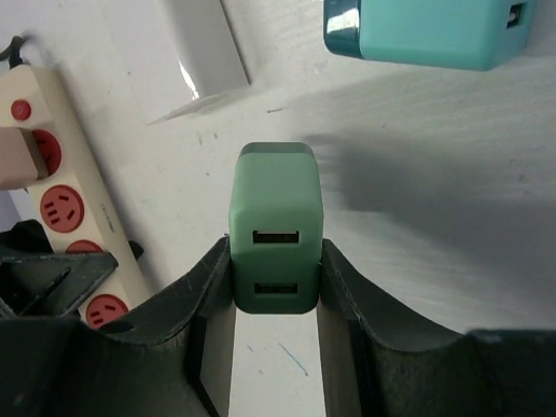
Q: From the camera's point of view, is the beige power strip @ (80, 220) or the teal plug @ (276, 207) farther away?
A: My answer is the beige power strip.
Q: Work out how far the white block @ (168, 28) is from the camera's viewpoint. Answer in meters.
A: Approximately 0.161 m.
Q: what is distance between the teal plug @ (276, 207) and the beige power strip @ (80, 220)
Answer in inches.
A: Close to 9.8 in.
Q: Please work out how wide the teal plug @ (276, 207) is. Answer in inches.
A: It measures about 1.0 in.
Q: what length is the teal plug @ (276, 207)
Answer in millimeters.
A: It's about 54 mm long.
